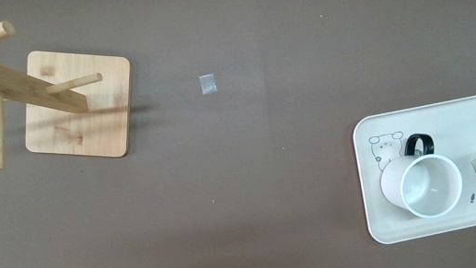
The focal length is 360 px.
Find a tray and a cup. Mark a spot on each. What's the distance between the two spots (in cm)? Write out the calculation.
Tray: pixel (465, 126), depth ≈ 60.2 cm
Cup: pixel (424, 183), depth ≈ 60.7 cm
Gap in the image plane ≈ 11.8 cm
Depth gap = 60.7 - 60.2 = 0.5 cm
Distance = √(gap in the image plane² + depth gap²) = √(11.8² + 0.5²) = 11.8 cm
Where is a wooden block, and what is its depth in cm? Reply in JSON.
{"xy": [97, 131], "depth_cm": 57.1}
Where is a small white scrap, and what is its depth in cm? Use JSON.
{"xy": [207, 80], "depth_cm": 58.2}
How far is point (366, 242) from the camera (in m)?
0.609
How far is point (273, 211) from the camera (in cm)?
59.9
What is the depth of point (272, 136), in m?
0.592
